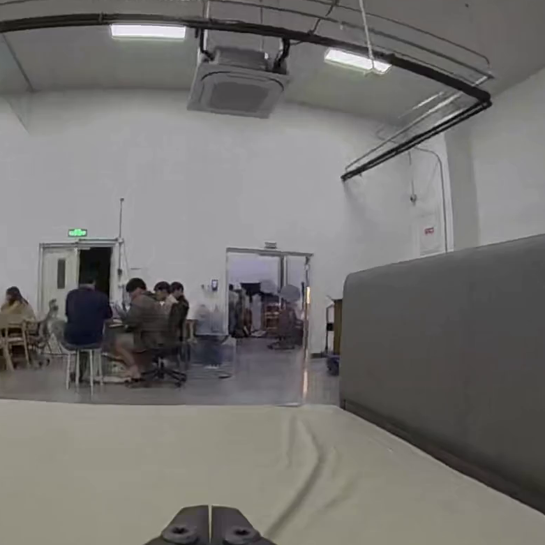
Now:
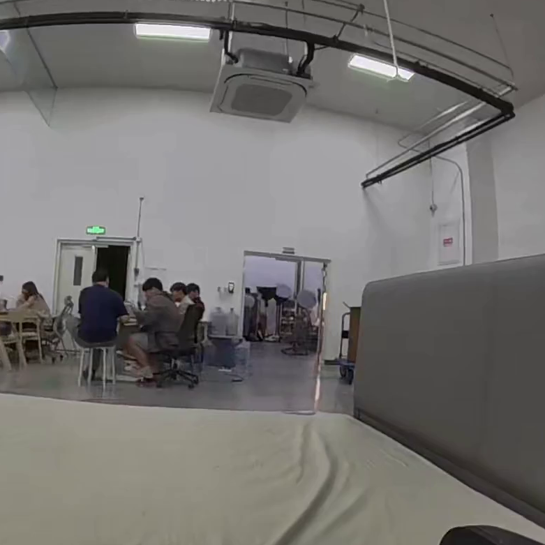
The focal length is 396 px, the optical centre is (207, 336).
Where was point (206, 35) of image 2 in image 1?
[182, 34]
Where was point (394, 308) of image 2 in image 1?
[376, 298]
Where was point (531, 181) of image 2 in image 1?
[510, 168]
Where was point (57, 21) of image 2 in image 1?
[33, 25]
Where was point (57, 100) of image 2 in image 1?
[34, 104]
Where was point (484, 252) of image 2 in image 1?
[466, 239]
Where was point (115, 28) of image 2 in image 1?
[91, 30]
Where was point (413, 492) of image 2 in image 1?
[400, 476]
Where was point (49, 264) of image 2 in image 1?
[32, 269]
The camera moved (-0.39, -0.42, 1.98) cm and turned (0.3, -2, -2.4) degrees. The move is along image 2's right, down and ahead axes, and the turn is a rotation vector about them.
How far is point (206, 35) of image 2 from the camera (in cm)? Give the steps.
In image 1: (182, 34)
Lens distortion: too large to triangulate
Estimated depth ≈ 507.4 cm
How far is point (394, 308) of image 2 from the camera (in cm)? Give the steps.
In image 1: (376, 298)
Lens distortion: too large to triangulate
Estimated depth ≈ 119.4 cm
